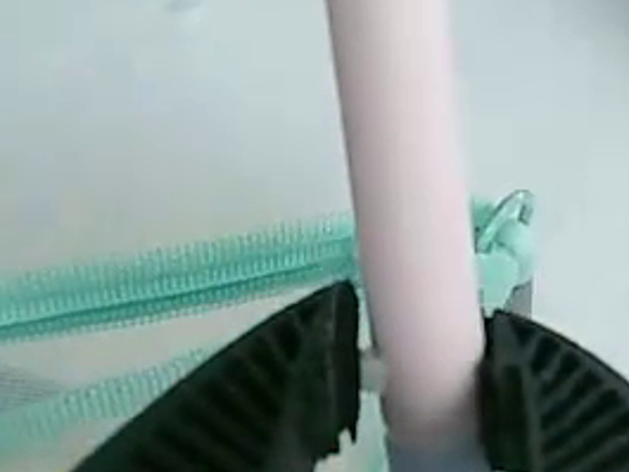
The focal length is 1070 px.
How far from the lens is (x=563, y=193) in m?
0.479

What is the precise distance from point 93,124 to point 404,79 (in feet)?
1.222

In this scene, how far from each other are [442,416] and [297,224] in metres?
0.326

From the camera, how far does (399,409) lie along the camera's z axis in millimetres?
134

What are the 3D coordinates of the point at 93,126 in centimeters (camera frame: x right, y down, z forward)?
(-9.4, -4.8, 47.7)

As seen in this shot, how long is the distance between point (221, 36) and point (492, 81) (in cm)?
13.1

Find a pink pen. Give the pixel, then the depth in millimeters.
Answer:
(380,58), 120 millimeters

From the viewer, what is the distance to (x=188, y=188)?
1.518 feet

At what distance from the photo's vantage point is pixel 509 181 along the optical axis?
1.572 ft

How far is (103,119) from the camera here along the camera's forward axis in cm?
47.9

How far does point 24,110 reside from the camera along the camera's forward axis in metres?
0.477

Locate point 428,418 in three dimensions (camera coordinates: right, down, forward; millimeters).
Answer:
(14, 22, 133)

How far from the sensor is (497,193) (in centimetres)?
47.5

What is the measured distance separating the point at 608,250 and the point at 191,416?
381mm

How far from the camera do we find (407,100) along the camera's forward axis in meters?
0.121
